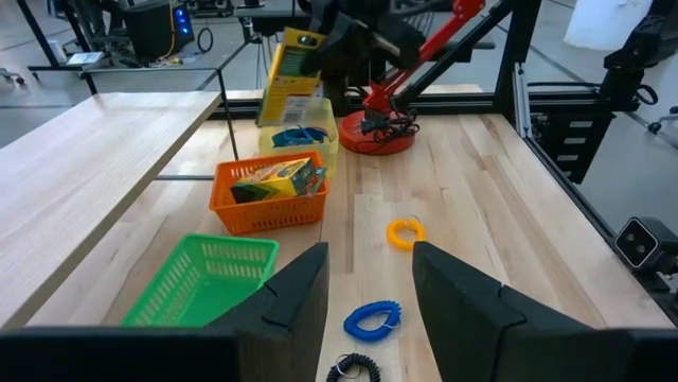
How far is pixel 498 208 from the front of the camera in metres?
0.49

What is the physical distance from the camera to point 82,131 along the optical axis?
0.41 metres

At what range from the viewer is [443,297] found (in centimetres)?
8.3

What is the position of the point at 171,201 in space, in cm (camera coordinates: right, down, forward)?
(-26.7, 1.1, 53.4)

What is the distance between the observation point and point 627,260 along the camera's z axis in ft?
1.29

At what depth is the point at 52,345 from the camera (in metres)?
0.04

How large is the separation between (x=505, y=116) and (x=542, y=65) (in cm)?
342.2

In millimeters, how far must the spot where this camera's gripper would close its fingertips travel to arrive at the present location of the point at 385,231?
357

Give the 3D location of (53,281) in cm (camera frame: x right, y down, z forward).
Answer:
(-19.6, 5.9, 23.0)

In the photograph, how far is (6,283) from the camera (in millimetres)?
225

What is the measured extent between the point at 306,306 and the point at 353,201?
451 millimetres

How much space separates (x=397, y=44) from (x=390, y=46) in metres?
0.01

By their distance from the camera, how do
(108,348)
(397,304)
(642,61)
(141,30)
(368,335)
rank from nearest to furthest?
1. (108,348)
2. (368,335)
3. (397,304)
4. (642,61)
5. (141,30)

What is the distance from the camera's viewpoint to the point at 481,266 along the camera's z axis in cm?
40.7

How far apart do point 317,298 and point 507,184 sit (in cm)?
53.5

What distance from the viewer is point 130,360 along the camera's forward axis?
0.04 meters

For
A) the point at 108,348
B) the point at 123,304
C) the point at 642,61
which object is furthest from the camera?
the point at 642,61

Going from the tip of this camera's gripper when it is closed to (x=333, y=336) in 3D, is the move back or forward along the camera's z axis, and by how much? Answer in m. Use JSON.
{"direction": "forward", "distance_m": 0.233}

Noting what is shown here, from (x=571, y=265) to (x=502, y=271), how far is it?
0.275 feet

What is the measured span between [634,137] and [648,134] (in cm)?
14.5

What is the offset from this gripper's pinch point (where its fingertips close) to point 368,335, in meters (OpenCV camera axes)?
(0.015, 0.118, 0.223)

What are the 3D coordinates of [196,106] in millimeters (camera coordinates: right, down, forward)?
(-194, -117, 455)

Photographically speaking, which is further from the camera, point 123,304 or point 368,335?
point 123,304

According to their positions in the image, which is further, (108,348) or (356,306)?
(356,306)

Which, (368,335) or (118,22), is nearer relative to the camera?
(368,335)

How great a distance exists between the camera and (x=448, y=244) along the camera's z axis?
0.44 meters

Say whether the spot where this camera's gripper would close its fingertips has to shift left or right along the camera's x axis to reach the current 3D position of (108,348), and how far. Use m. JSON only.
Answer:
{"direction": "left", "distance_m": 0.034}
